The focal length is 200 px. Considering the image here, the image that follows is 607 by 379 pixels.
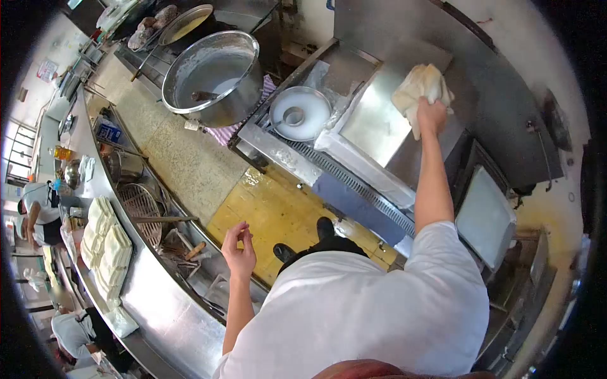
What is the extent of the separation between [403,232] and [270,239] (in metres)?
1.028

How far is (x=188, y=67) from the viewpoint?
0.576m

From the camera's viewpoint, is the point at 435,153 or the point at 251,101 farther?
the point at 251,101

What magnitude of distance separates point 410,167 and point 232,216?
4.430 ft

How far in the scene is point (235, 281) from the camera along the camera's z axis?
42.0 centimetres

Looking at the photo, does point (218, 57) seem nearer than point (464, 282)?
No

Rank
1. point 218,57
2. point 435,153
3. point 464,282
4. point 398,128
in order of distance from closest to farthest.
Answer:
1. point 464,282
2. point 435,153
3. point 218,57
4. point 398,128

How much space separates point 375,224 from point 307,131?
1.438 ft

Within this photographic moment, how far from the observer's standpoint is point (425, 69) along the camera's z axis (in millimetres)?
405

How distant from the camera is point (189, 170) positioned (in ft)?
5.175

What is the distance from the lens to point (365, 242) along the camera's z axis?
1.437m

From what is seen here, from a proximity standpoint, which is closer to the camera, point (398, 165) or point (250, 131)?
point (398, 165)

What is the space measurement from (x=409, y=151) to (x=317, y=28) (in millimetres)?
1321

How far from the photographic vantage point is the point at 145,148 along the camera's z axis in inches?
63.16

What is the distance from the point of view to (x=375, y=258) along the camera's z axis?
1370 millimetres

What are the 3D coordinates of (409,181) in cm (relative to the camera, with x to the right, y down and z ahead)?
(35.6, -2.2, 55.9)

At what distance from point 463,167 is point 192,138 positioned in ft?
6.606

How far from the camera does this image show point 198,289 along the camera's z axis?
1221mm

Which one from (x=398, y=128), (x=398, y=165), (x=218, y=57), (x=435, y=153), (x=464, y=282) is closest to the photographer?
(x=464, y=282)

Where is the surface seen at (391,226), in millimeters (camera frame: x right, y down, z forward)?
(353, 144, 678)

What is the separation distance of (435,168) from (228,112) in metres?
0.710

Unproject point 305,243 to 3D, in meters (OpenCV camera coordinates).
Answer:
(0.046, 0.410, 1.416)

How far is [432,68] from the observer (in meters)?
0.384
